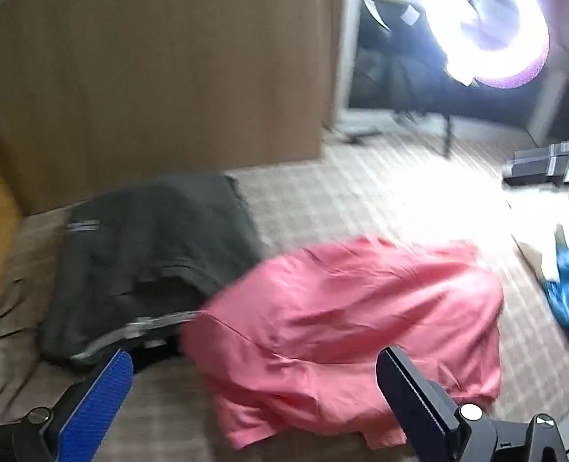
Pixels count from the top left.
How far away does the dark folded clothes @ [151, 252] sit from the point where this was shot, in inches? Spell it out.
=> twelve inches
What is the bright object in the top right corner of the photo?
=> It is a glowing ring-shaped light.
Does point [153, 172] appear closer to the camera than point [275, 296] in this picture? (Y/N)
=> N
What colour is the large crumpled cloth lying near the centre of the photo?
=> Pink
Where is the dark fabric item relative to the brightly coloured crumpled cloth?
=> The dark fabric item is next to the crumpled cloth, on its left.
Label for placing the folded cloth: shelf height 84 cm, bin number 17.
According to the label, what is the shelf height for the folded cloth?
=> 84 cm
